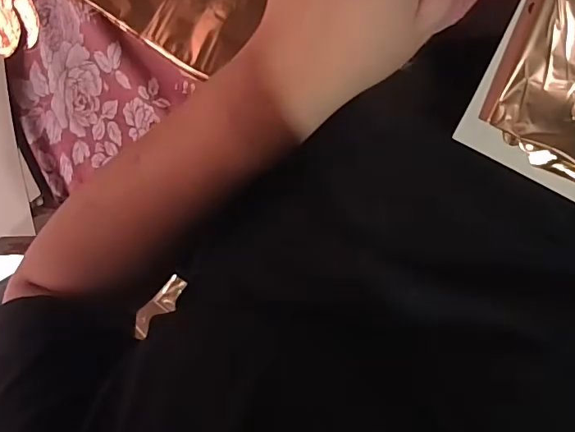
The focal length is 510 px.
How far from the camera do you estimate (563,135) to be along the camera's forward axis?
10.84 inches

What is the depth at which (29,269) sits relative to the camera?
1.095ft

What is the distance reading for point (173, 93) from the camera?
377mm

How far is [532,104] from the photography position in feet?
0.90

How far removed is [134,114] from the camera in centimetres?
39.2

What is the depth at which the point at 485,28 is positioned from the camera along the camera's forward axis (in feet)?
0.98

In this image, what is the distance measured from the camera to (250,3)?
13.42 inches

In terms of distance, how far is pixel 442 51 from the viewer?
0.30 metres
